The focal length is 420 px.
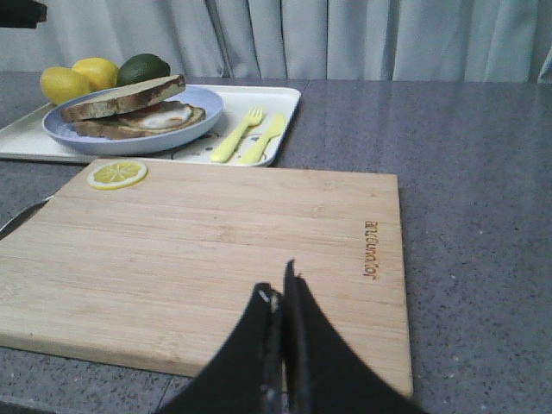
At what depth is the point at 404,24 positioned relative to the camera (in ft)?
2.22

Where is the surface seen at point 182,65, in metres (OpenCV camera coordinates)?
(-0.172, -0.249, 0.806)

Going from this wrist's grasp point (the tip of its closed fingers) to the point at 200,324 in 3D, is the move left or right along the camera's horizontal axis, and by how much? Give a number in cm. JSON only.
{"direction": "left", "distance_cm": 5.0}

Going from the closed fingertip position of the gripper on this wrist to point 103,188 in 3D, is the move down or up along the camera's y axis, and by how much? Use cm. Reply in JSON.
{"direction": "up", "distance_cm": 4.0}

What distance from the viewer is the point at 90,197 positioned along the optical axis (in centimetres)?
41.1

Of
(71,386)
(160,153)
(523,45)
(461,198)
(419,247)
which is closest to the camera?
(71,386)

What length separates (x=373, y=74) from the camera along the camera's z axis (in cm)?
73.2

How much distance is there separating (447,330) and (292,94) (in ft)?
1.49

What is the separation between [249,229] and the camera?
1.171ft

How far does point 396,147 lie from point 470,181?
0.10 m

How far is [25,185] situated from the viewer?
0.47 m

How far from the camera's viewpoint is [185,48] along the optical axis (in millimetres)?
788

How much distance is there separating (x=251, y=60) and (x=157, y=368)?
608 millimetres

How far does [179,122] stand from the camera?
1.679 ft

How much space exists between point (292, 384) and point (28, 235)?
351mm

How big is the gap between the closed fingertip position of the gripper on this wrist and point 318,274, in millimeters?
196

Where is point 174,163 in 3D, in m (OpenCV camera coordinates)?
(-0.108, -0.037, 0.465)

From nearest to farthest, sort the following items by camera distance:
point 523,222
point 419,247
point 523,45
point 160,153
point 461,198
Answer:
point 419,247 < point 523,222 < point 461,198 < point 160,153 < point 523,45

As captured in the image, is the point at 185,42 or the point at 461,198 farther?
the point at 185,42

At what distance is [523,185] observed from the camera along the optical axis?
1.411 ft

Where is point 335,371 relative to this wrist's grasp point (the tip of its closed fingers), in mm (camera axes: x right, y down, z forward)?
(7, -3, -44)

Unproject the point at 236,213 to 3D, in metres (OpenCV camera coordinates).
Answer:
(-0.033, 0.015, 0.379)

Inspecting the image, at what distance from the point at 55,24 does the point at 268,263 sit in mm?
733

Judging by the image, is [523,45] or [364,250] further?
[523,45]

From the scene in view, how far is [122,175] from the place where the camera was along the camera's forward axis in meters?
0.44

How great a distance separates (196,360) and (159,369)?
0.089 ft

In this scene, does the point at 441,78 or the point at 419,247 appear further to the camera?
the point at 441,78
